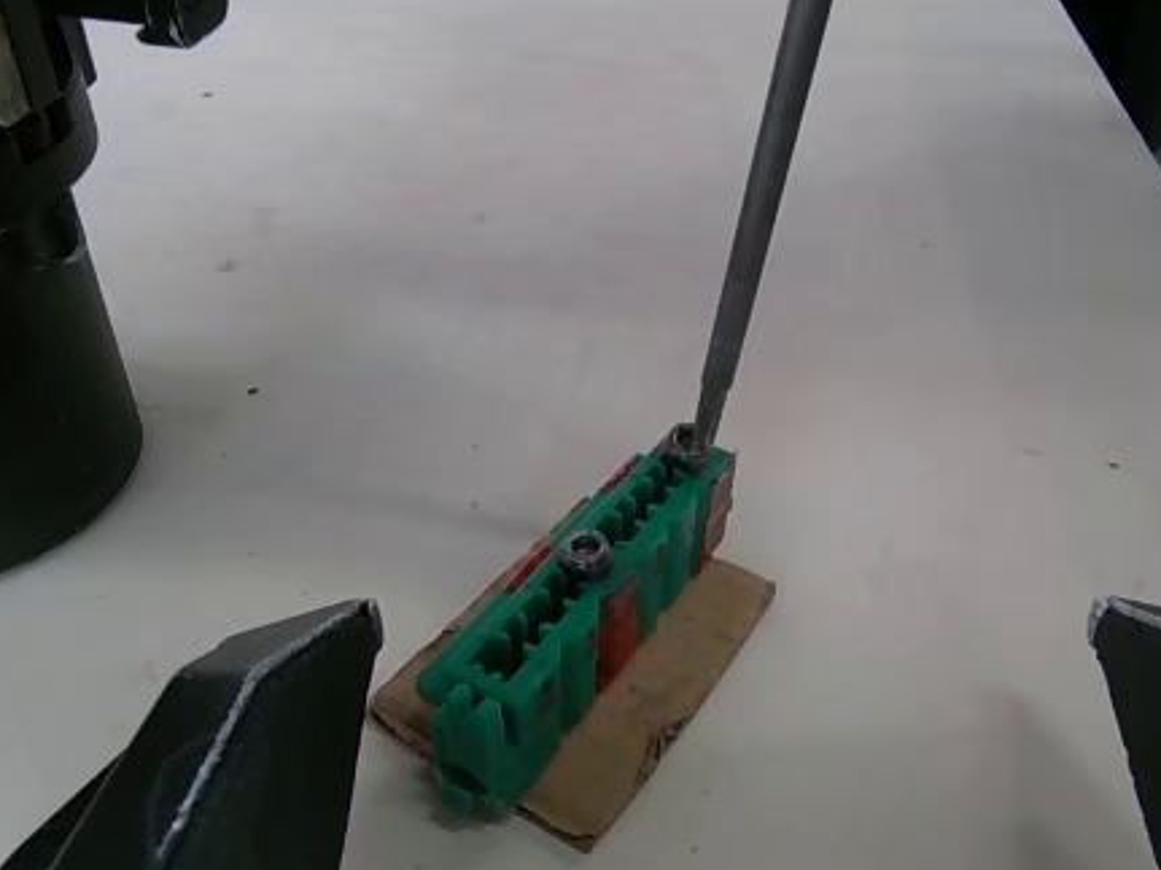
How long is the small green terminal block seen at (529, 666), measured along its longest visible side (centimetres)? Answer: 4.4 centimeters
distance camera the small green terminal block seen at (529, 666)
In centimetres, please. Answer: 9.9 centimeters
